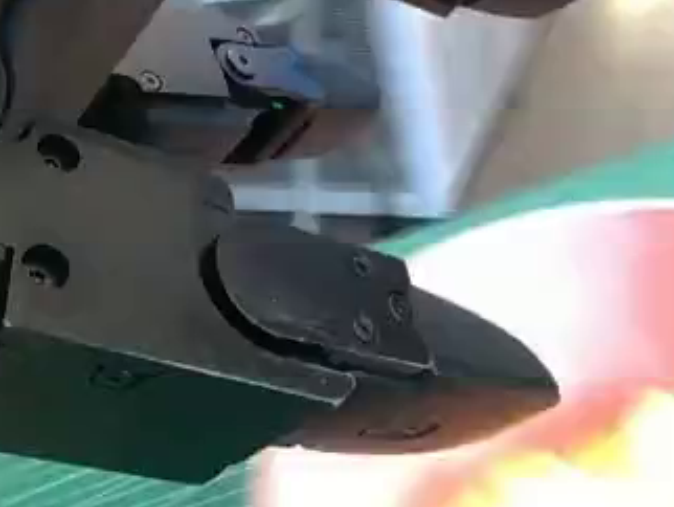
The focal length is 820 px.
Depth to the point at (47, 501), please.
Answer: Approximately 35.2 cm
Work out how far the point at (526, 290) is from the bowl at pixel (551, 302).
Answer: Approximately 1.0 cm
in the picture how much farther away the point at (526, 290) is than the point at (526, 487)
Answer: Approximately 4.1 cm
